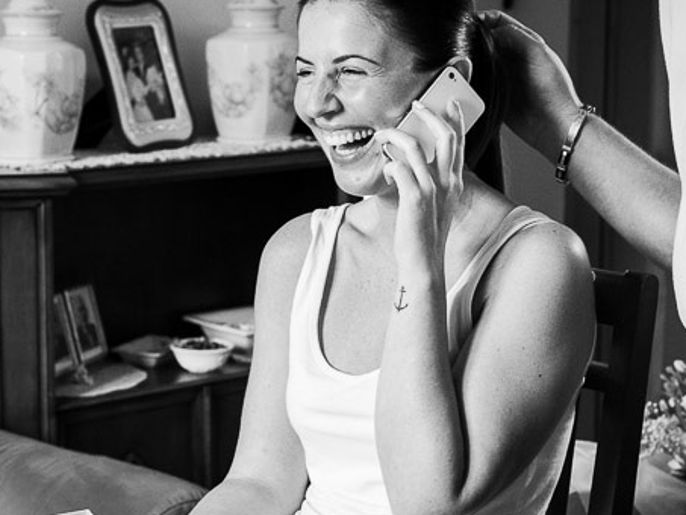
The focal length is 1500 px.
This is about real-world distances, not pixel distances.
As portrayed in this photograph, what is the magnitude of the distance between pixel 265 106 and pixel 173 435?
77 centimetres

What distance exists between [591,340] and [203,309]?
2.16m

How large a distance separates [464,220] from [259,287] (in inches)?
11.6

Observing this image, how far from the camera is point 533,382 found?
1.63 meters

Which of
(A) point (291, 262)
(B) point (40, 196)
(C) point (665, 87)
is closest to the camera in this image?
(A) point (291, 262)

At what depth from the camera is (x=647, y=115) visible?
4359 millimetres

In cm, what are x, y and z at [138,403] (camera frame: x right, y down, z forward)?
(-45, 32, 327)

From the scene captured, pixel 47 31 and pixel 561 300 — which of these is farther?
pixel 47 31

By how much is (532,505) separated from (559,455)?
0.07 metres

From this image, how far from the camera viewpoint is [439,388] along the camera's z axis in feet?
5.16

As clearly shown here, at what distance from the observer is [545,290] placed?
166 cm

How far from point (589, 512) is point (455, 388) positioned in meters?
0.27

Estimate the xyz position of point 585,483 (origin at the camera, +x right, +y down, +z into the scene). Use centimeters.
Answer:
(44, 41, 277)

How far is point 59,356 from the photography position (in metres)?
3.28

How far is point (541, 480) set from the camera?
172 centimetres

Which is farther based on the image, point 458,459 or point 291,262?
point 291,262

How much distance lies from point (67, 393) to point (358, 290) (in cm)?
145

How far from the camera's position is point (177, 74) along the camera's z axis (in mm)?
3437

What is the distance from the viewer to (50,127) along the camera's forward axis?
10.0 feet

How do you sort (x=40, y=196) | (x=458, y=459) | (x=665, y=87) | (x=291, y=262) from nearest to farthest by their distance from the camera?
(x=458, y=459) < (x=291, y=262) < (x=40, y=196) < (x=665, y=87)

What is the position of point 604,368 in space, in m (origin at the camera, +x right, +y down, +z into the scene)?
(0.31, 0.13, 1.82)

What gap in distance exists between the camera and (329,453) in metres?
1.75
